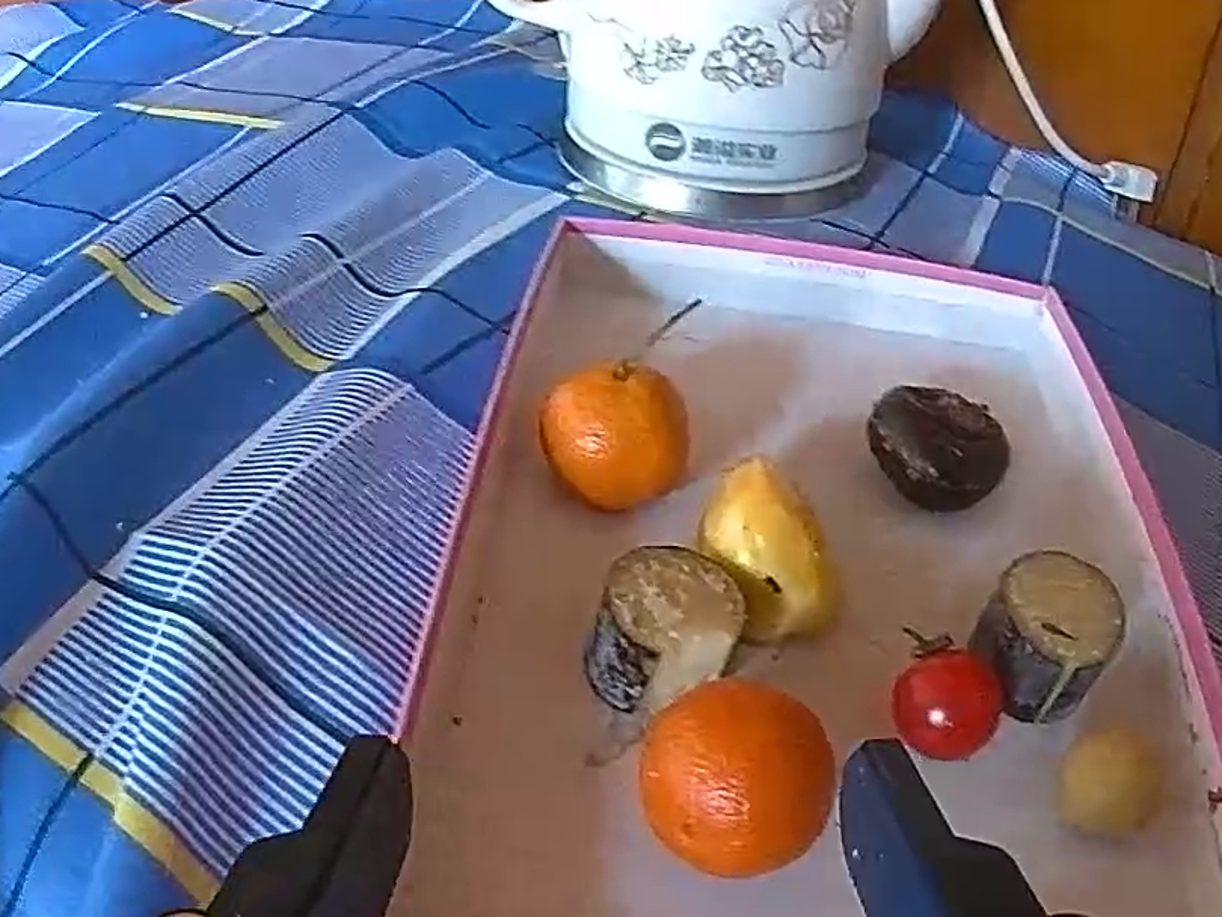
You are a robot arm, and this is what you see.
With image x growing to the right, if the target is the dark fruit located at 943,448 and the gripper is at the yellow fruit located at 759,530, is the error (target x minus gripper x) negative or positive?
Answer: positive
Suppose someone insists the dark fruit located at 943,448 is not closer to the camera than the orange located at 733,768. Are they wrong or right?
Answer: right
To push the orange located at 733,768 away from the dark fruit located at 943,448, which side of the orange located at 733,768 does my hand go on, right or left, from the camera's view?
Answer: right
